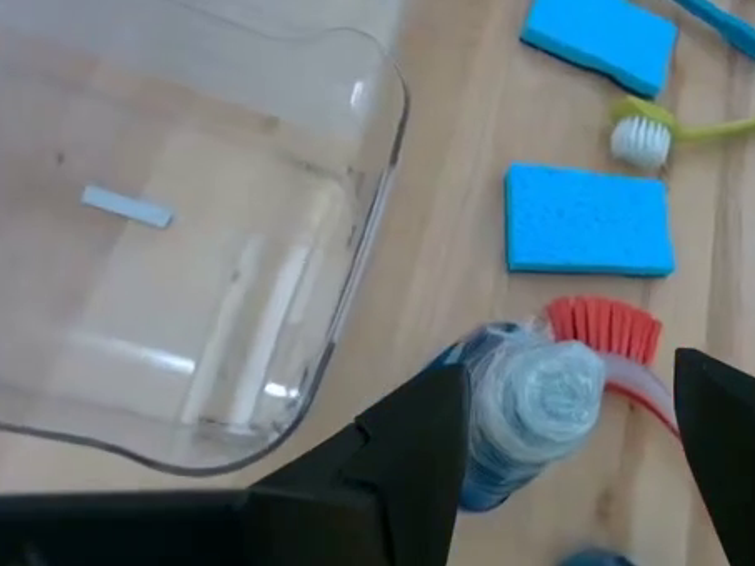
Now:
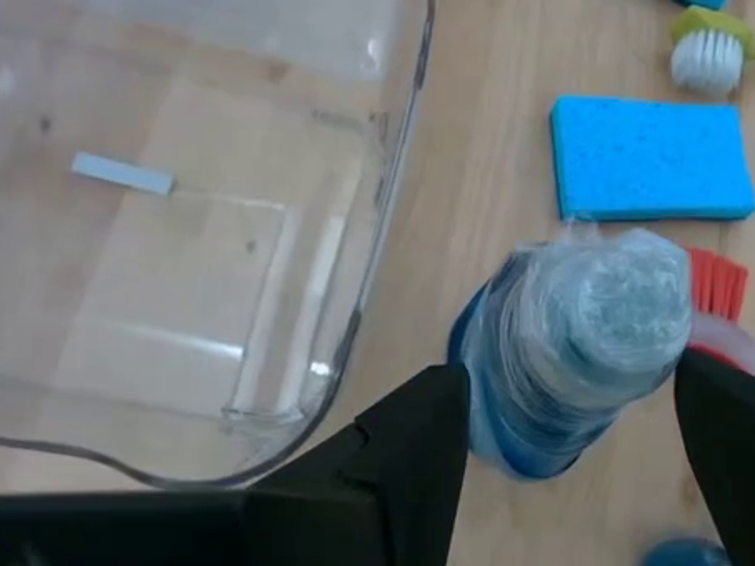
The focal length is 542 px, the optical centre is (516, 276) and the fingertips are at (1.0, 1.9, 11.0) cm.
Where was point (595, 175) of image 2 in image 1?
[539, 234]
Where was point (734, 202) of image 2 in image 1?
[656, 263]
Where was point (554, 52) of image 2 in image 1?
[512, 122]
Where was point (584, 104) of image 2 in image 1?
[533, 171]
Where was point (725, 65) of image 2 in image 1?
[655, 147]
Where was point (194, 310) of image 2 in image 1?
[176, 330]
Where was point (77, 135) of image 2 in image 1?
[88, 170]
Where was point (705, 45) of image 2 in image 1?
[638, 130]
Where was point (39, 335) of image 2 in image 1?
[35, 345]
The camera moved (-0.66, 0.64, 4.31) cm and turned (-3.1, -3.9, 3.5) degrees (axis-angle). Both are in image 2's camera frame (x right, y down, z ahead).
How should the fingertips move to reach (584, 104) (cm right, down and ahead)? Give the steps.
Same point in image 1: (533, 171)
Lens distortion: small
Corrected for the turn = (533, 171) rotated by (3.1, 3.9, -3.5) degrees = (563, 138)
Parallax in y = 138 − 104 = 34 px
Pixels from centre = 138 − 276 = -138 px
Depth = (focal length × move down − pixels from centre × move ahead) / parallax = (542 × 0.64 − (-138) × 4.31) / 34 = (346.88 − (-594.78)) / 34 = 941.66 / 34 = 27.7 cm
Right of the camera = (x − centre x) × depth / focal length = (584 − 516) × 27.7 / 542 = 3.5 cm
Down from the camera = (y − centre y) × depth / focal length = (104 − 276) × 27.7 / 542 = -8.8 cm
From the fingertips = (right, down, depth) − fingertips = (3.5, -8.8, 27.7) − (1.0, 1.9, 11.0) = (2.5, -10.7, 16.7) cm
Would the fingertips close on that exact spot? no
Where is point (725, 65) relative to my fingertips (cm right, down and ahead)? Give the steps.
Same point in image 1: (655, 147)
Lens distortion: small
Corrected for the turn = (655, 147) rotated by (3.1, 3.9, -3.5) degrees = (688, 103)
Parallax in y = 103 − 65 = 38 px
Pixels from centre = 103 − 276 = -173 px
Depth = (focal length × move down − pixels from centre × move ahead) / parallax = (542 × 0.64 − (-173) × 4.31) / 38 = (346.88 − (-745.63)) / 38 = 1092.51 / 38 = 28.8 cm
Right of the camera ≈ 11.2 cm
Down from the camera ≈ -11.3 cm
From the fingertips = (right, down, depth) − fingertips = (11.2, -11.3, 28.8) − (1.0, 1.9, 11.0) = (10.2, -13.2, 17.8) cm
Would the fingertips close on that exact spot? no
